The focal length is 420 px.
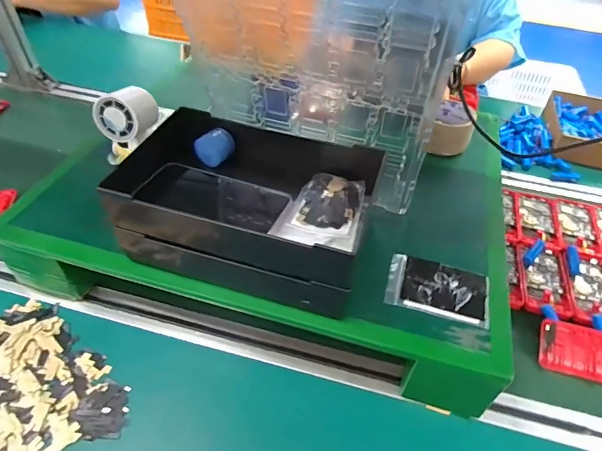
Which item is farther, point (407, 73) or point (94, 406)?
point (94, 406)

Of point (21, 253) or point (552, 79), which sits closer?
point (21, 253)

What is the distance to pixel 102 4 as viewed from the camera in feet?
3.966

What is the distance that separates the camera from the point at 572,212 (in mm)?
679

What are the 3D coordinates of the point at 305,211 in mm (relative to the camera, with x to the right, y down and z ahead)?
(6, -16, 453)

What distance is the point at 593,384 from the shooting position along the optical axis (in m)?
0.502

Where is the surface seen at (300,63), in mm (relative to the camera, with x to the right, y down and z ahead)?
(0, -161, 412)

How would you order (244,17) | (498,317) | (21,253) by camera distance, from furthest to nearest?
1. (21,253)
2. (498,317)
3. (244,17)

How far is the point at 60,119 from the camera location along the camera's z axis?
3.071 ft

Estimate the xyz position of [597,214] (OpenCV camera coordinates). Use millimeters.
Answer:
(498, -19, 679)

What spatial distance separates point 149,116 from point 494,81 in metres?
1.917

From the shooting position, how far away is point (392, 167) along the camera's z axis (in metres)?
0.496

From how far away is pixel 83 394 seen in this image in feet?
1.606

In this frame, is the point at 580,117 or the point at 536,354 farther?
the point at 580,117

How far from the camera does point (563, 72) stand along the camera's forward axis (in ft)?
6.025

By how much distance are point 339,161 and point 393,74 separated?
15.6cm

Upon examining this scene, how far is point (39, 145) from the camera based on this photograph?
930mm

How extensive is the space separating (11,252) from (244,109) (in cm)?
32.5

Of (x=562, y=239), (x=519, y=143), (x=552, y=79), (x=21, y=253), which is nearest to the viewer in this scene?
(x=21, y=253)

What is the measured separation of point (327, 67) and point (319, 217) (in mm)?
151

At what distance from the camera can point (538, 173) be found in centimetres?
77.7

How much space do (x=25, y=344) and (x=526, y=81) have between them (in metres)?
2.154

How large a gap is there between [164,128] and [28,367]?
1.054 ft
